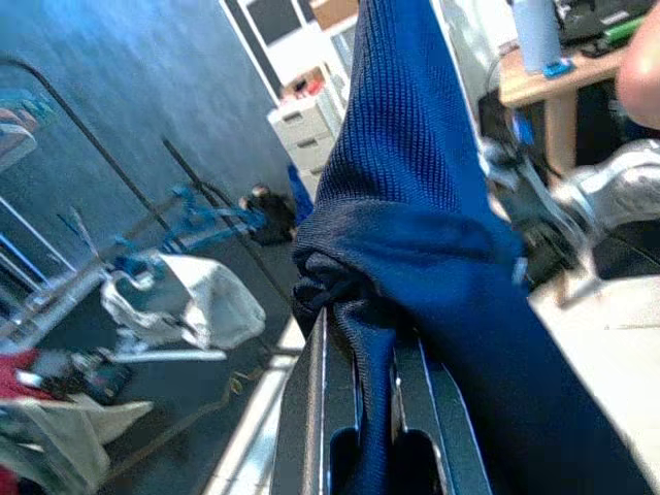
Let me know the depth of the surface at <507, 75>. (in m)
~1.064 meters
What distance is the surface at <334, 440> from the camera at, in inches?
~2.5 inches
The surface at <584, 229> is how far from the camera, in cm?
~37.5 centimeters
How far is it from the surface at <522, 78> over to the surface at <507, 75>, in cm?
~6.1 centimeters
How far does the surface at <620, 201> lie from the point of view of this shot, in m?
~0.378 meters
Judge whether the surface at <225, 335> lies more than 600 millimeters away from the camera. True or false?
True
